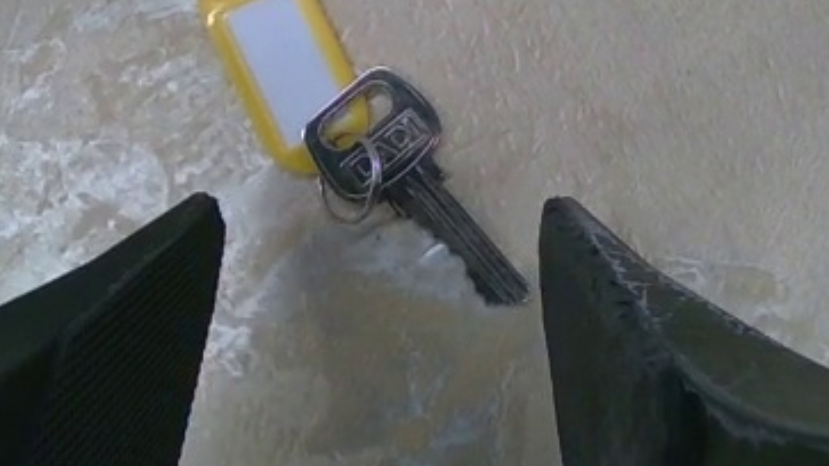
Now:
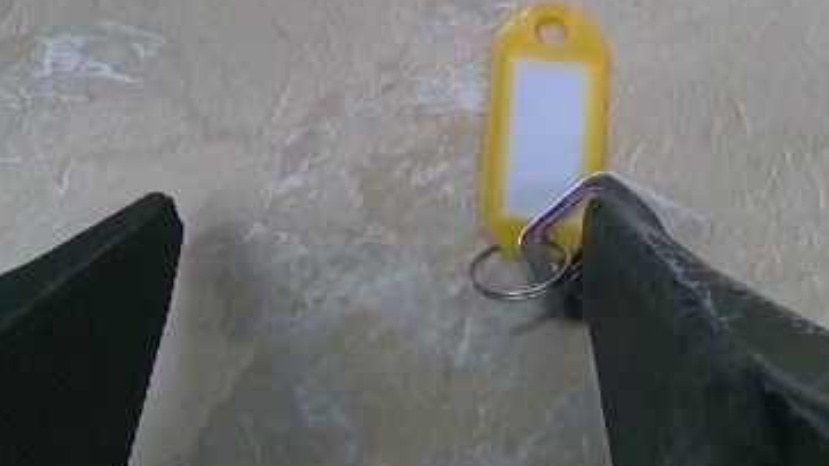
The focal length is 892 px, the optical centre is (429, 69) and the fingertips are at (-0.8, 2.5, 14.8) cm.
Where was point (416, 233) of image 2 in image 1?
[145, 130]
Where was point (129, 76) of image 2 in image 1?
out of view
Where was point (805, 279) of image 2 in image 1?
[500, 138]
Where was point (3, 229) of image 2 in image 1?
out of view
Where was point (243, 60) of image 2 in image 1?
out of view
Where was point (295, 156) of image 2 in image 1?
[32, 71]
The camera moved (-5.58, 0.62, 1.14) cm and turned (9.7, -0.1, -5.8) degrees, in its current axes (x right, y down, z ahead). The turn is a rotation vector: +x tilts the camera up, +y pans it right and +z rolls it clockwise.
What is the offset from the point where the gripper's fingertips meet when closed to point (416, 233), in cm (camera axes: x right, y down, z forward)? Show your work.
In image 1: (145, 130)
Lens distortion: small
Corrected for the turn = (145, 130) rotated by (-9.7, 0.1, 5.8) degrees = (127, 255)
Parallax in x = 127 - 416 = -289 px
Pixels from centre = 127 - 429 = -302 px
Depth = (focal length · move right - pixels from centre · move ahead) / parallax = (892 · (-5.58) - (-302) · 1.14) / (-289) = (-4977.36 - (-344.28)) / (-289) = -4633.08 / (-289) = 16.0 cm
Right of the camera = (x - centre x) · depth / focal length = (416 - 429) · 16.0 / 892 = -0.2 cm
Down from the camera = (y - centre y) · depth / focal length = (233 - 69) · 16.0 / 892 = 2.9 cm
Offset = (right, down, depth) - fingertips = (-0.2, 2.9, 16.0) - (-0.8, 2.5, 14.8) = (0.6, 0.4, 1.2) cm
Would closing now pinch that exact spot? maybe
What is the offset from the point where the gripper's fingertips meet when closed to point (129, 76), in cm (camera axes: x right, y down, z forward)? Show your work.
In image 1: out of view, so can't triangulate
Depth by eye ≈ 16.8 cm
Right of the camera = (x - centre x) · depth / focal length = (129 - 429) · 16.8 / 892 = -5.7 cm
Down from the camera = (y - centre y) · depth / focal length = (76 - 69) · 16.8 / 892 = 0.1 cm
Offset = (right, down, depth) - fingertips = (-5.7, 0.1, 16.8) - (-0.8, 2.5, 14.8) = (-4.9, -2.4, 2.0) cm
Would closing now pinch that exact spot? no
